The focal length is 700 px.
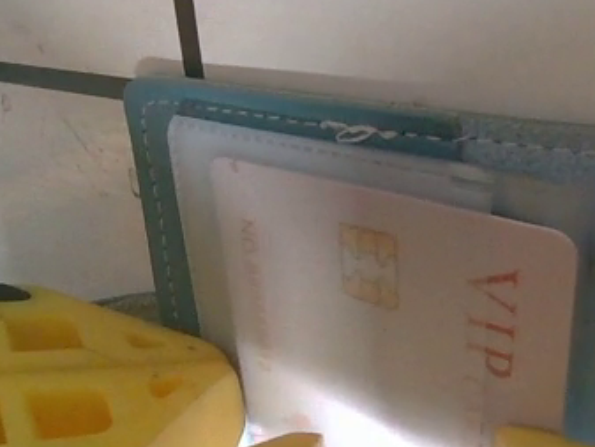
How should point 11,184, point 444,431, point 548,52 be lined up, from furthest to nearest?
point 11,184 > point 444,431 > point 548,52

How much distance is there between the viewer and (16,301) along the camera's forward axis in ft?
0.400

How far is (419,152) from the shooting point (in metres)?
0.084

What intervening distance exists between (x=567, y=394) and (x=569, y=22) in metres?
0.044

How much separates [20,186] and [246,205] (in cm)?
6.9

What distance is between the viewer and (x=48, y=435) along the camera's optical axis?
10.3cm

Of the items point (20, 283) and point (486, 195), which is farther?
point (20, 283)

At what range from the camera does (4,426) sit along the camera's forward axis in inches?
3.74

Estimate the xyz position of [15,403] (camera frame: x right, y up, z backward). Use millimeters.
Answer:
(-37, -24, -99)

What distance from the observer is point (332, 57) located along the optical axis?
9.1 cm

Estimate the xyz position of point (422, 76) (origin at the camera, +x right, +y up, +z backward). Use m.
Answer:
(0.015, 0.018, -0.084)

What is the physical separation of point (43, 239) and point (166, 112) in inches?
2.29

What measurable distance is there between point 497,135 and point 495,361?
0.028 meters

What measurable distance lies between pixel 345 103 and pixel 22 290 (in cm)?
6.8

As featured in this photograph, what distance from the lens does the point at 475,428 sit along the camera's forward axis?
0.299 feet

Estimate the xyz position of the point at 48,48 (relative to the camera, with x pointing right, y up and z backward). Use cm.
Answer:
(-4.3, 3.0, -12.7)

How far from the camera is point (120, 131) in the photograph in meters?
0.124

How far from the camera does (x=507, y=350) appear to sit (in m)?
0.083

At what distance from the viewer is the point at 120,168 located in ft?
0.421

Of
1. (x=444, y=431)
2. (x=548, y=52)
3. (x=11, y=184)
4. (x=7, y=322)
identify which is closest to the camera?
(x=548, y=52)

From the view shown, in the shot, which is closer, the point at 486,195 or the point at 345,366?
the point at 486,195

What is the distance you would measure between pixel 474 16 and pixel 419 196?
0.022 meters

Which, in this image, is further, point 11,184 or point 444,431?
point 11,184
